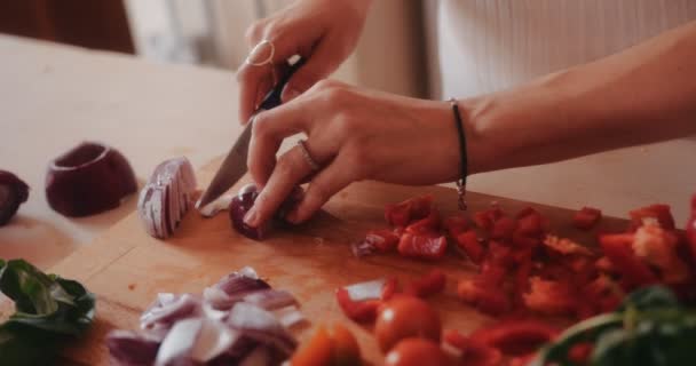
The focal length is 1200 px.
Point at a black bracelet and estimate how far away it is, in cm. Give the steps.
Position in the image: (461, 154)
Endpoints: (455, 98), (464, 208)
Size in the image = √((464 - 455)² + (208 - 98)²) = 110 px
Actual size ≈ 8.0 cm
Depth = focal length · actual size / size in the image = 1200 · 8.0 / 110 = 87.3 cm
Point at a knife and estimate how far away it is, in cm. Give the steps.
Position in the image: (242, 144)
Endpoints: (200, 208), (299, 57)
Size in the image = √((299 - 200)² + (208 - 57)²) = 181 px
Actual size ≈ 14.7 cm
Depth = focal length · actual size / size in the image = 1200 · 14.7 / 181 = 97.5 cm
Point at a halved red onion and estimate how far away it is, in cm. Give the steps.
Position in the image: (88, 180)
Endpoints: (46, 191), (132, 168)
Size in the image = √((132 - 46)² + (191 - 168)²) = 89 px
Actual size ≈ 7.7 cm
Depth = focal length · actual size / size in the image = 1200 · 7.7 / 89 = 103.8 cm
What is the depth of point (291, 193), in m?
0.937
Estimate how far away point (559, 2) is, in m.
1.002
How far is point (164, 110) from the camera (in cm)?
124.3
